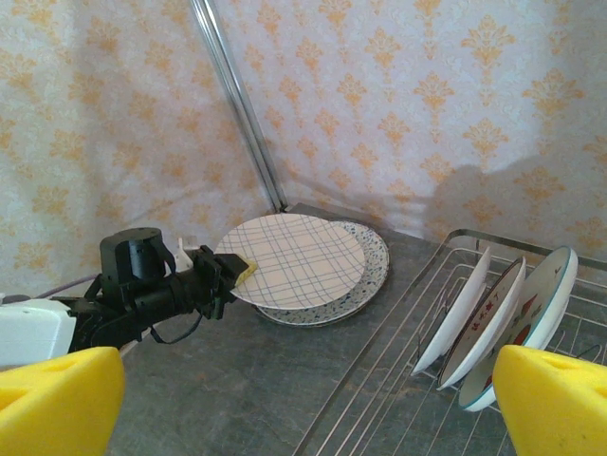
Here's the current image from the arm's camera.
* **the dish rack at pixel (382, 410) side-to-side offset from the fingertips:** right by 9.7 centimetres
* **the dish rack at pixel (382, 410) offset from fingertips along pointing direction:** 25.4 centimetres
